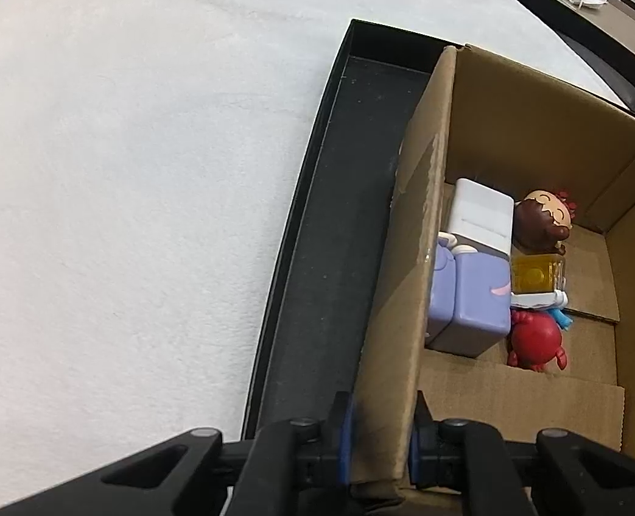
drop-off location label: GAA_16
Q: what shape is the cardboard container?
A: a rectangular open box
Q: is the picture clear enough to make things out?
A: yes, it's fairly clear and well lit, though a little soft.
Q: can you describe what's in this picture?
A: a black gripper is holding the side of an open cardboard box with a few small colorful toys inside, next to a white surface.
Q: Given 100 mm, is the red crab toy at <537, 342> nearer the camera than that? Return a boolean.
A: false
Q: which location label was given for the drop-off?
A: the drop-off label is GAA_16.
